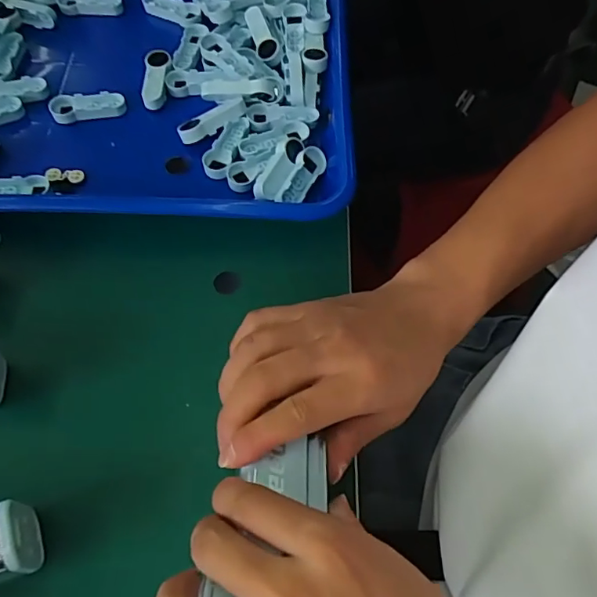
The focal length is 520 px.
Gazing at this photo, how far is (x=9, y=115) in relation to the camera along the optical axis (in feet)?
1.168

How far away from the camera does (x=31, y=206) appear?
0.301 meters

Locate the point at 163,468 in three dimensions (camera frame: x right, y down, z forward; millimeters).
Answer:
(-69, 87, 267)

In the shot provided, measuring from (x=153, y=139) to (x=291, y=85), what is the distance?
103 millimetres

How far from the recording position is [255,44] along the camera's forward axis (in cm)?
39.0

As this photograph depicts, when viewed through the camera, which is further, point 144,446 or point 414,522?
point 414,522

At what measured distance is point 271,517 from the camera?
0.624 ft

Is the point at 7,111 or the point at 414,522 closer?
the point at 414,522

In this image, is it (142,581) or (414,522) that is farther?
(414,522)

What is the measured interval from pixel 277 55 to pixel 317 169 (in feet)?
0.347

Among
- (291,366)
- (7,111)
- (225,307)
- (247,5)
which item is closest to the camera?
(291,366)

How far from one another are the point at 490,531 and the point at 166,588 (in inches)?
6.08

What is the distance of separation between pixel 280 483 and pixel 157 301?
5.33 inches

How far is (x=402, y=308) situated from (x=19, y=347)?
21.4cm

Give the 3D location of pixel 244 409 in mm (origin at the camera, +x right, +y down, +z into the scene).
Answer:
(-24, 50, 236)

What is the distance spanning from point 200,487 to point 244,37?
1.072ft

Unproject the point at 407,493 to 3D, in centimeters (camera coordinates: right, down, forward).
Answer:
(6.8, 12.2, 32.4)

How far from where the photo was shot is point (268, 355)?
0.248m

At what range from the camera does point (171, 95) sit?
0.373m

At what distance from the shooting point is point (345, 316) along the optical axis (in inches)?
10.26

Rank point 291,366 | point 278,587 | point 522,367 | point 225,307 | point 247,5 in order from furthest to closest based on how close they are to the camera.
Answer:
point 247,5, point 225,307, point 522,367, point 291,366, point 278,587

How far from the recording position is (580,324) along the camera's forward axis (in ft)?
0.802

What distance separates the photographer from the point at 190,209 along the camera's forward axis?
0.997 feet
